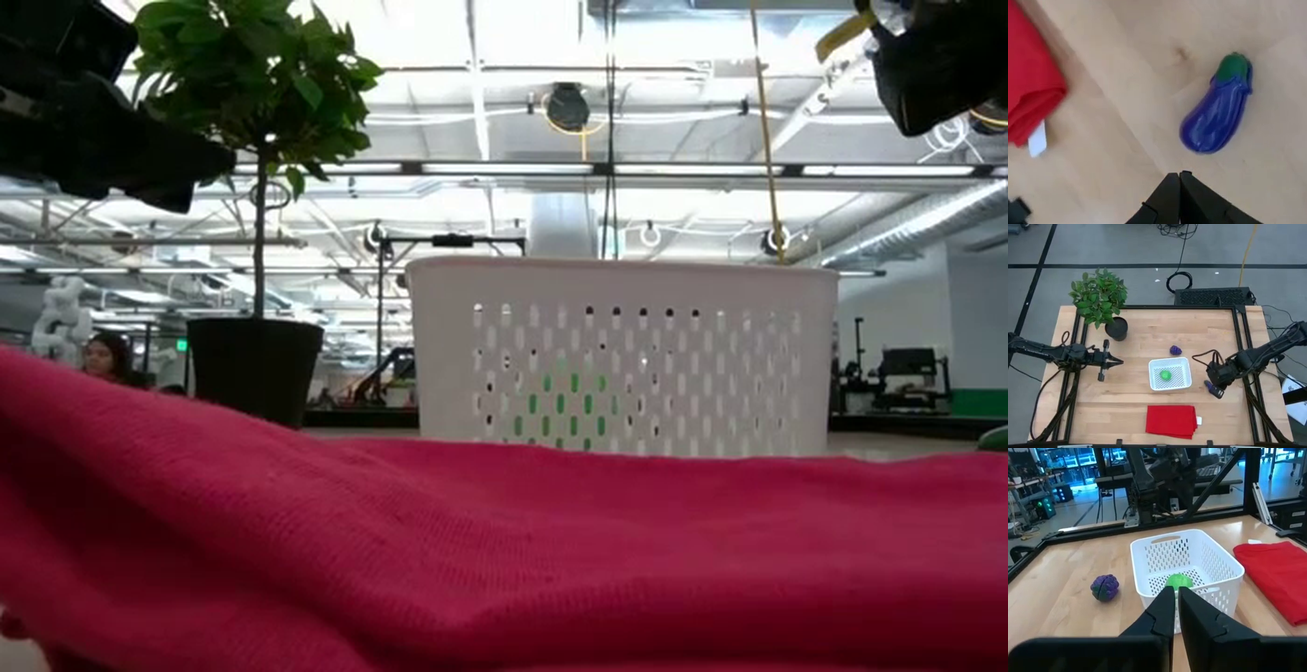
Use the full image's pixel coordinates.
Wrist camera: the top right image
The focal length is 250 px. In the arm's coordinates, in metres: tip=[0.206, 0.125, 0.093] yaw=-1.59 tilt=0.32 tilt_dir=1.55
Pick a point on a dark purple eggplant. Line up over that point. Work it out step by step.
Dark purple eggplant: pixel (1218, 115)
Spot straight below the gripper: (1200, 132)
Gap right in the picture ≈ 0.011 m
Gap up in the picture ≈ 0.012 m
Picture right, in the arm's axes = (cos(yaw), sin(yaw)) = (cos(-1.59), sin(-1.59)) = (-0.019, -1.000)
Picture up, in the arm's axes = (-sin(yaw), cos(yaw)) = (1.000, -0.019)
Move = gap right × picture right + gap up × picture up = 0.011 × (-0.019, -1.000) + 0.012 × (1.000, -0.019) = (0.012, -0.011) m
Target = tip + move = (0.206, 0.125) + (0.012, -0.011) = (0.218, 0.114) m
Length of the move = √(0.012² + (-0.011)²) = 0.016 m
Lined up before moving (within 0.02 m)? 0.016 < 0.02, so yes
